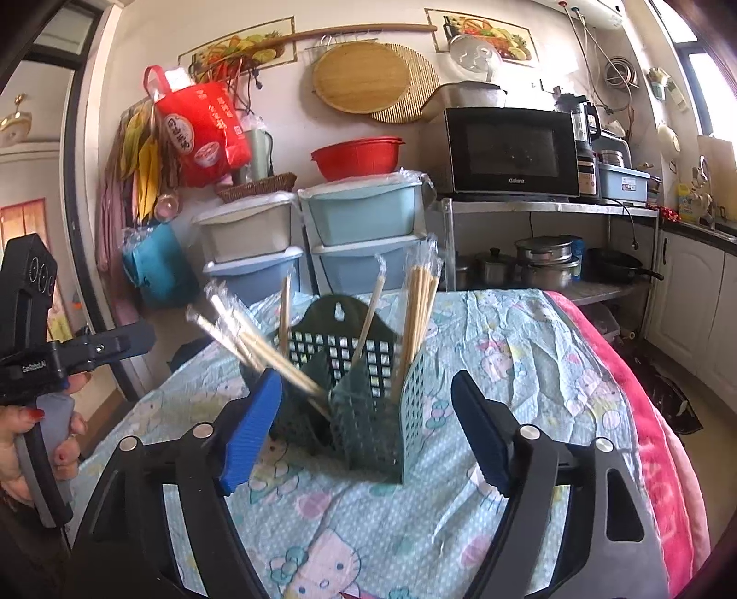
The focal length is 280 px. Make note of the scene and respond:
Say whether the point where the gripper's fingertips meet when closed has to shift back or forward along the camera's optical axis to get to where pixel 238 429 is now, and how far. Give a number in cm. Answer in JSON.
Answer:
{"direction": "back", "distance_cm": 5.4}

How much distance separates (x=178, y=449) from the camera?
0.064 metres

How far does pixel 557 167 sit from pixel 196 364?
1006 millimetres

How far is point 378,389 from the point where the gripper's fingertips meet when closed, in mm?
170

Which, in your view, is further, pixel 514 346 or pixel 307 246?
pixel 307 246

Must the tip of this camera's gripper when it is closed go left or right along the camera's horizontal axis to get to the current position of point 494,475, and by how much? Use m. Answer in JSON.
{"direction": "right", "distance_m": 0.037}

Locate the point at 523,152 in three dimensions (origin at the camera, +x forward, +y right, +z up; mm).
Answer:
(612, 432, 412)

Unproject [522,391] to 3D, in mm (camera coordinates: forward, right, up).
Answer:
(311, 200, -114)

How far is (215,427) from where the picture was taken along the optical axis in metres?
0.074

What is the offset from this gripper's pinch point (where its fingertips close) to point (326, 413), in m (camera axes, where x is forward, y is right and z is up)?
(0.120, -0.038, -0.066)

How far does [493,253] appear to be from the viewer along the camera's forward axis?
1031 mm

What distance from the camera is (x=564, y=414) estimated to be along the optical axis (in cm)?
25.0

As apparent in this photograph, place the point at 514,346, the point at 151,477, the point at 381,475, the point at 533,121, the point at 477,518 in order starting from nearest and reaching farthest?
the point at 151,477 → the point at 477,518 → the point at 381,475 → the point at 514,346 → the point at 533,121

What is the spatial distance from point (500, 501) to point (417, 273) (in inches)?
8.48

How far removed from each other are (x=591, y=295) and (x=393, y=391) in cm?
104.2

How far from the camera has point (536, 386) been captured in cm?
31.4

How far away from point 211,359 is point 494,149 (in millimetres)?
858

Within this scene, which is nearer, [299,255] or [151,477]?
[151,477]

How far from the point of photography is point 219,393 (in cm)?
39.3

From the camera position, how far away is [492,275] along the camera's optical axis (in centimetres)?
100.9

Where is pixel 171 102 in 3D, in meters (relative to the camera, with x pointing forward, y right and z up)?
(0.585, -0.644, 0.663)

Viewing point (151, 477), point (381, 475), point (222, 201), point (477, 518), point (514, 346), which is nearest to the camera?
point (151, 477)

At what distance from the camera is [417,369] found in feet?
0.762

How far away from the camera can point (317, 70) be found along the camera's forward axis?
81.7 centimetres

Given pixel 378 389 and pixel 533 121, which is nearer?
pixel 378 389

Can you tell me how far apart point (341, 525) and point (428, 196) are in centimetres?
78.8

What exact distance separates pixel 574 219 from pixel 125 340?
1.594 metres
